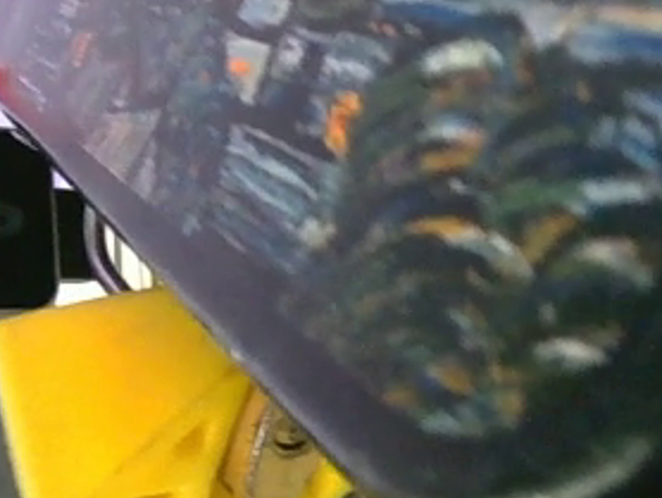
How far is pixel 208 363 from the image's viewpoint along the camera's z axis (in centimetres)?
12.2

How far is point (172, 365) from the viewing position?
0.402 ft

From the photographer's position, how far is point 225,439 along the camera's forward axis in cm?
12.6

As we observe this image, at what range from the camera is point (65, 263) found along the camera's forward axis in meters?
0.208

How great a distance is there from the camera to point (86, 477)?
0.117 metres

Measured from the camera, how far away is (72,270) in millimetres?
208

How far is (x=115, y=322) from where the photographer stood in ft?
0.414

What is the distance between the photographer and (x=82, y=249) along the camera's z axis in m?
0.211
